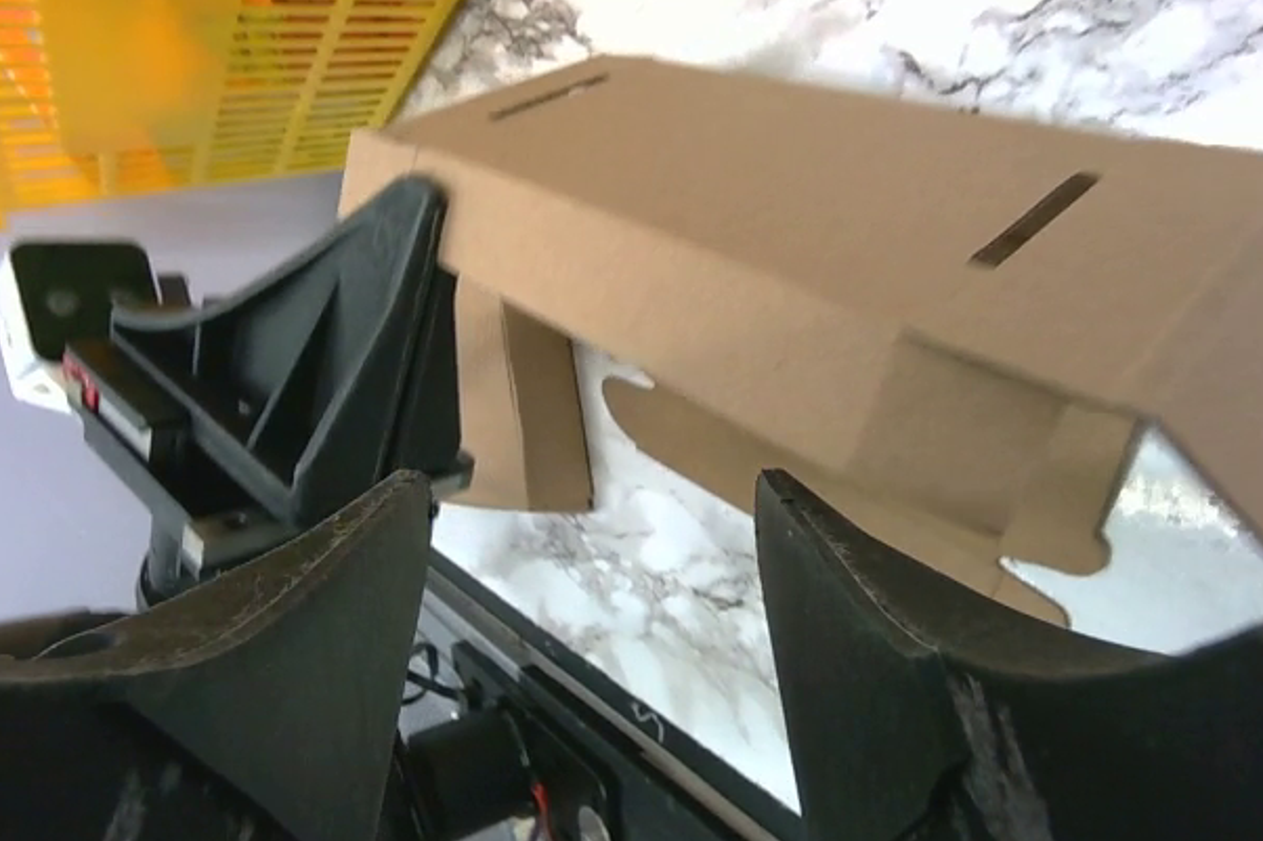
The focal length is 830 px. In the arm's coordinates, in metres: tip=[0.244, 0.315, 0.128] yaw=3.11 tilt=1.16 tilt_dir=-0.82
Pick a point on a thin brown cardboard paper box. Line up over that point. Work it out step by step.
Thin brown cardboard paper box: at (934, 305)
Where the gripper would land: (982, 419)
Gap right in the image ~ 0.047 m, ignoring height (the point only appears left of the landing spot because of the viewpoint)
Gap up in the image ~ 0.034 m
Image right, in the arm's axes = (cos(yaw), sin(yaw)) = (cos(3.11), sin(3.11)) = (-1.000, 0.032)
Image up, in the arm's axes = (-sin(yaw), cos(yaw)) = (-0.032, -1.000)
Move = gap right * image right + gap up * image up = 0.047 * (-1.000, 0.032) + 0.034 * (-0.032, -1.000) = (-0.048, -0.032) m
Target = tip + move = (0.244, 0.315) + (-0.048, -0.032) = (0.196, 0.283) m
Distance to move = sqrt((-0.048)**2 + (-0.032)**2) = 0.058 m
Already lined up (within 0.02 m)? 0.058 >= 0.02, so no
